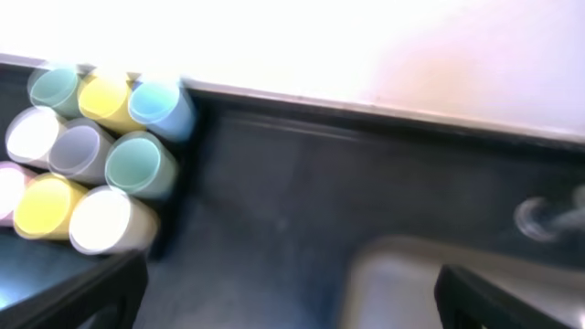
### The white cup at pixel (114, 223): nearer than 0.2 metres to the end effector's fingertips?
No.

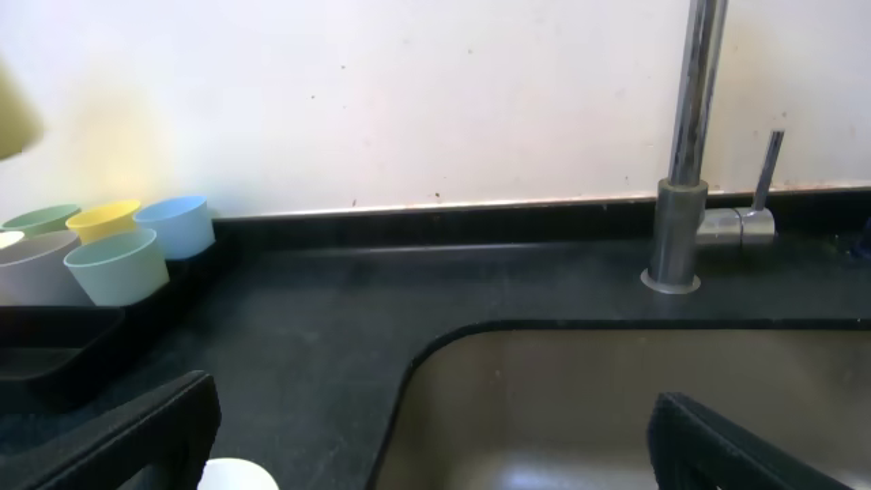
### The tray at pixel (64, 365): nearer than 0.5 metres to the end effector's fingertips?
Yes.

